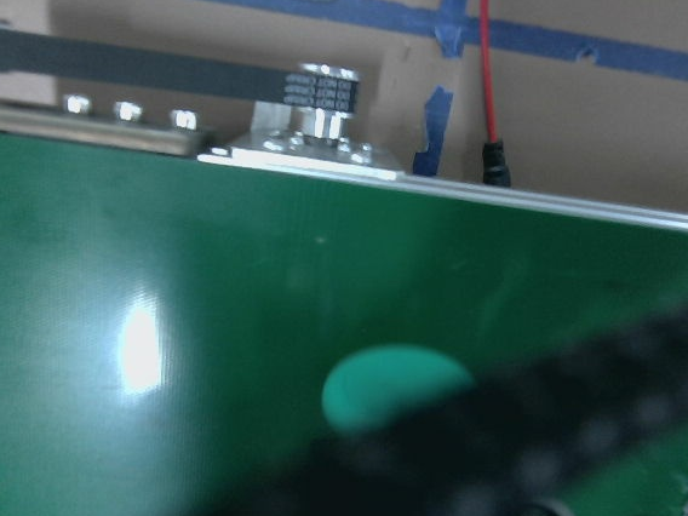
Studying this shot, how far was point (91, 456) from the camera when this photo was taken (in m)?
0.177

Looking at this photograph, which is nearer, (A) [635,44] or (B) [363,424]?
(B) [363,424]

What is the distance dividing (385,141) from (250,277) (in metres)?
0.089

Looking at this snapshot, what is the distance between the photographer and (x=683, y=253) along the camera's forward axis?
16.1 centimetres

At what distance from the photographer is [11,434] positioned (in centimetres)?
17.5

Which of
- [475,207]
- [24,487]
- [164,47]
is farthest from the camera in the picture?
[164,47]

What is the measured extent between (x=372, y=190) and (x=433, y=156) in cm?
7.6

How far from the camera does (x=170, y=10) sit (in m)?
0.204

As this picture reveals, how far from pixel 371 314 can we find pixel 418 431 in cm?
4.1

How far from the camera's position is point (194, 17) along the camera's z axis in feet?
0.673

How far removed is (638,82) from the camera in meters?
0.214

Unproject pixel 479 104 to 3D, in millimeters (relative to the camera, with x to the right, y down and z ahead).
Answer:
(52, -59, 215)

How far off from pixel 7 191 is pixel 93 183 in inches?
0.91

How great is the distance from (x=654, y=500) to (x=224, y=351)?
15.4cm

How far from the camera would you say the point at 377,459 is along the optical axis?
0.418 feet

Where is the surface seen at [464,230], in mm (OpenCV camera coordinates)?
(34, -8, 158)

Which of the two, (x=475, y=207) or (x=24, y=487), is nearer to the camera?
(x=475, y=207)

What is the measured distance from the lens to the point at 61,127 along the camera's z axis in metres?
0.147

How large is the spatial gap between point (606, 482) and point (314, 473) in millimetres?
109

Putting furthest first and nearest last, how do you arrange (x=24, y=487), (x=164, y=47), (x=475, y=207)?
(x=164, y=47), (x=24, y=487), (x=475, y=207)

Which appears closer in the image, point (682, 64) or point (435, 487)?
point (435, 487)

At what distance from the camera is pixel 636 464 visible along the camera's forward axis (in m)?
0.183

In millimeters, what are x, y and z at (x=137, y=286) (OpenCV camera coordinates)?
(-59, 8, 161)
